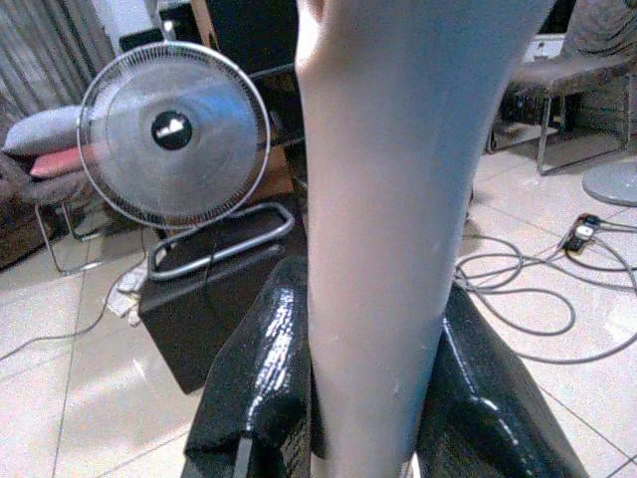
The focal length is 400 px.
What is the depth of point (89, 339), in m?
1.26
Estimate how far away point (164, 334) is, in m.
0.92
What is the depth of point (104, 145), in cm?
87.4
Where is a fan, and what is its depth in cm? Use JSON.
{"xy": [173, 126], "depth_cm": 89.5}
